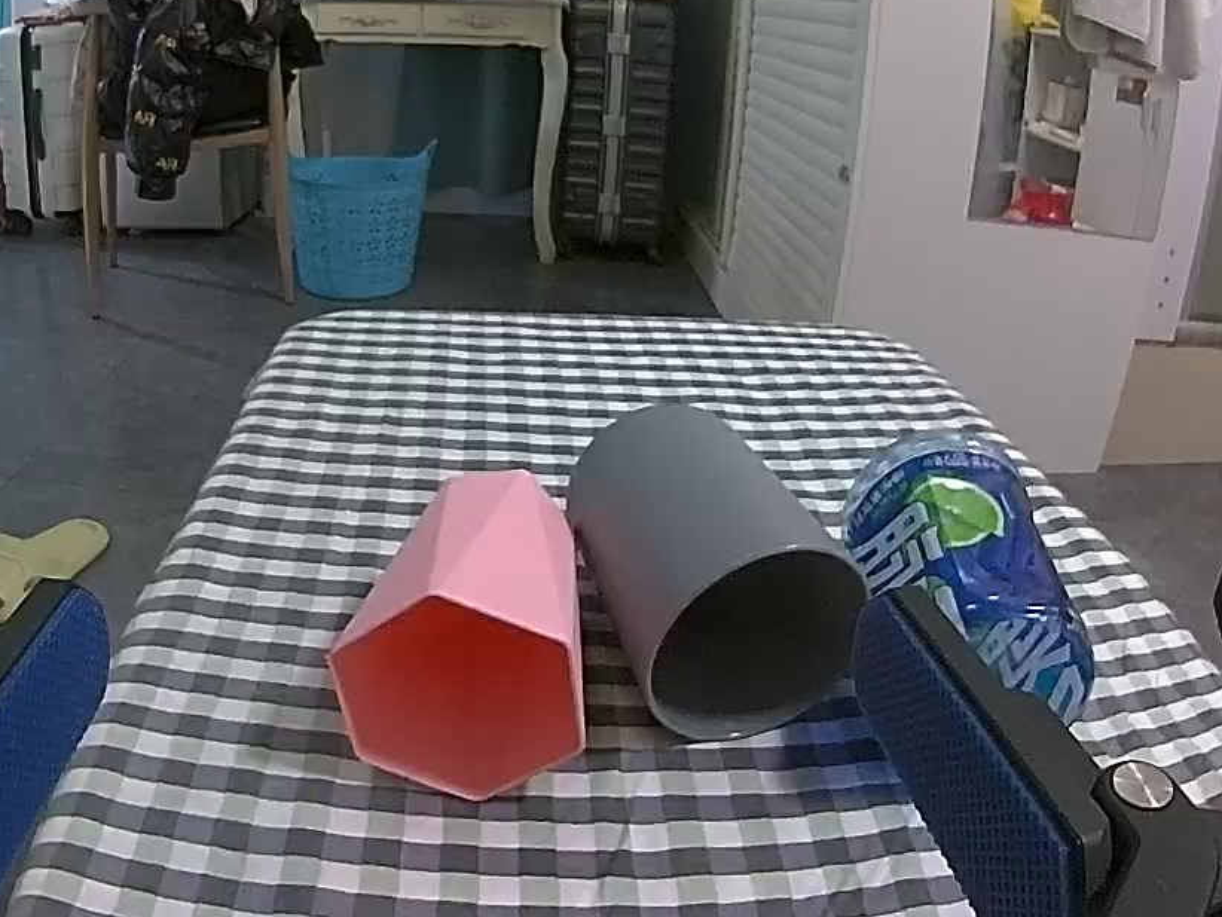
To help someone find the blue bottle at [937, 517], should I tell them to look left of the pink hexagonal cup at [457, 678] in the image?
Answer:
No.
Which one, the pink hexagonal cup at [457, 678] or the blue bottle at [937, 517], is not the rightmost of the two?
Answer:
The pink hexagonal cup.
